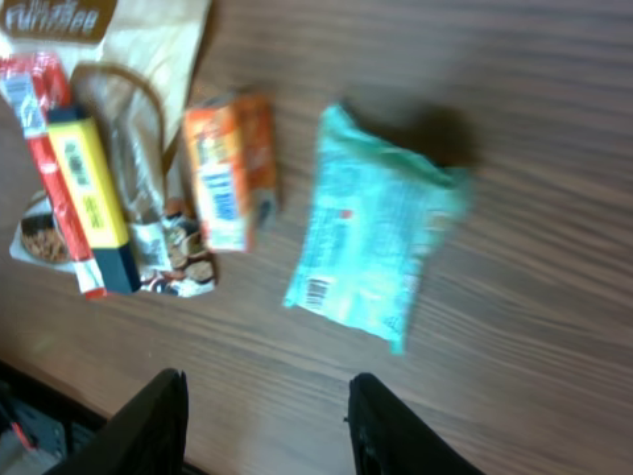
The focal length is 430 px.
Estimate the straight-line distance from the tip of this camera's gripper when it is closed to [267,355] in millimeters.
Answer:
231

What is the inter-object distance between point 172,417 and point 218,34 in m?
0.207

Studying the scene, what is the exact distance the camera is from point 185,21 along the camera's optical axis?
0.671ft

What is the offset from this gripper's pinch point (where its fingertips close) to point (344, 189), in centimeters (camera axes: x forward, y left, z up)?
(12.1, -2.4, 5.8)

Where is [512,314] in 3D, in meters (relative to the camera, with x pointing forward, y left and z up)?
(0.246, -0.106, -0.042)

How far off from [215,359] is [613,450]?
0.859ft

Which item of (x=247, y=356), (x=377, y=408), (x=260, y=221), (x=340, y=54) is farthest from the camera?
(x=247, y=356)

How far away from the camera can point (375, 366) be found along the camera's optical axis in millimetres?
290

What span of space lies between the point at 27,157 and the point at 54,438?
313mm

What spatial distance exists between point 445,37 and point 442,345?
17.1 cm

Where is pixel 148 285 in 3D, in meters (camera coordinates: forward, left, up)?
(0.294, 0.120, -0.034)

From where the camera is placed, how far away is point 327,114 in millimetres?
214

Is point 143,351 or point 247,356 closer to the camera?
point 247,356

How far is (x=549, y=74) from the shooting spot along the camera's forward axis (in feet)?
0.635

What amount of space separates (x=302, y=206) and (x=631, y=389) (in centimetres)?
20.1

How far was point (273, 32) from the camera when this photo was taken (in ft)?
0.712

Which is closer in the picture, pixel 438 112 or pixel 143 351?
pixel 438 112

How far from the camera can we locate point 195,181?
208 mm

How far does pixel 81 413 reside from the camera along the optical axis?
0.434 meters

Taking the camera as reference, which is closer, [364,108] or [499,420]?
[364,108]

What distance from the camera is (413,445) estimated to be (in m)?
0.064

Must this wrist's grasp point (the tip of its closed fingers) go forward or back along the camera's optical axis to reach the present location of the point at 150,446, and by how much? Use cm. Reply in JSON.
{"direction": "back", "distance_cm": 2.7}

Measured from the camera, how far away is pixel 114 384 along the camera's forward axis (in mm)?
398

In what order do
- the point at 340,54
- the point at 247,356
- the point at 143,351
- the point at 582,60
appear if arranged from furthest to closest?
the point at 143,351 → the point at 247,356 → the point at 340,54 → the point at 582,60

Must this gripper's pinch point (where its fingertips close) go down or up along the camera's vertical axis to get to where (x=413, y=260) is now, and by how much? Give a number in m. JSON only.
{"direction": "up", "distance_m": 0.023}

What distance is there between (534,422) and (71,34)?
33.9cm

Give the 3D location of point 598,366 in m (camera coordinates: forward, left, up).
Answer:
(0.244, -0.150, -0.069)
